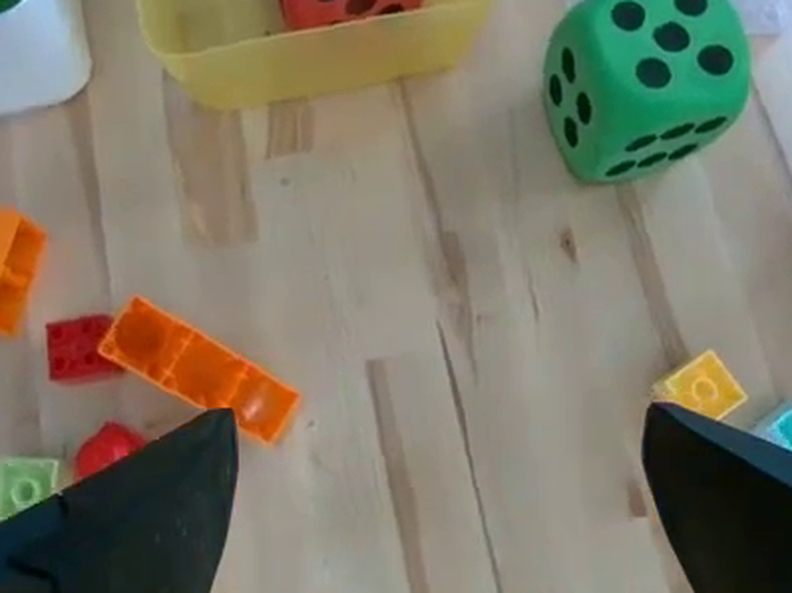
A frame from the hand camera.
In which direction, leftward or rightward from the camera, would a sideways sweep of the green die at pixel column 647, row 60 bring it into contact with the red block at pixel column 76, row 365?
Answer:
Leftward
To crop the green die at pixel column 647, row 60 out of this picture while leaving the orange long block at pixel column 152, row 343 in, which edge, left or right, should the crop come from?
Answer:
Right
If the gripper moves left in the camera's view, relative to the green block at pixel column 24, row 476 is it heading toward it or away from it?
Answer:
Toward it
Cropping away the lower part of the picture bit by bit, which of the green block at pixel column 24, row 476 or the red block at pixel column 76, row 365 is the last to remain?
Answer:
The red block
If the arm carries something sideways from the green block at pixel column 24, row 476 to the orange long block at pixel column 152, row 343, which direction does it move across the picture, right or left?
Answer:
Right
